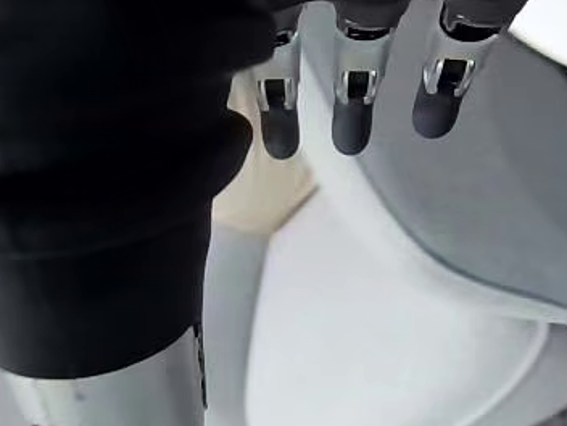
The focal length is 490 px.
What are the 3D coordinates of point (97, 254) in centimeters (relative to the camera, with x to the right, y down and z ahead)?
(-2.1, 0.5, 5.4)

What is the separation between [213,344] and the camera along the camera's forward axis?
95.4 cm

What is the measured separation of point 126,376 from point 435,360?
0.453 m

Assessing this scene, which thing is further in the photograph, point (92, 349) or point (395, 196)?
point (395, 196)

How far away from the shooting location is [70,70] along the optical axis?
47 millimetres

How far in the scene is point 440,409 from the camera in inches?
18.96

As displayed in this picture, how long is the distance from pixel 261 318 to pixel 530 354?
0.546m

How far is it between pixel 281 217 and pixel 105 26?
805mm

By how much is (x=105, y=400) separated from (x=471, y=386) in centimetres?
46.8

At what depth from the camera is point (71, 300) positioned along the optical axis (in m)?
0.057

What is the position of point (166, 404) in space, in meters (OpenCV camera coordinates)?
(-0.017, 0.028, 0.069)

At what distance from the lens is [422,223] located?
399 millimetres

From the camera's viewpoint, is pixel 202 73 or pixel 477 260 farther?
pixel 477 260

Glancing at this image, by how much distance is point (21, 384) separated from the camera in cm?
6.4

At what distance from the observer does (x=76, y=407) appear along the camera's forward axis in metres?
0.064

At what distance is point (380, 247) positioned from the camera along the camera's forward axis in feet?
1.218

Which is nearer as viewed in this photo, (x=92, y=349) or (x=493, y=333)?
(x=92, y=349)

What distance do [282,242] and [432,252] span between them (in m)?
0.520

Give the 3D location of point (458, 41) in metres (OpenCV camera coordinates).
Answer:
(0.040, -0.039, 0.115)

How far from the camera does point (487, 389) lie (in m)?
0.461

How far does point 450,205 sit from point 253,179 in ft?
1.332
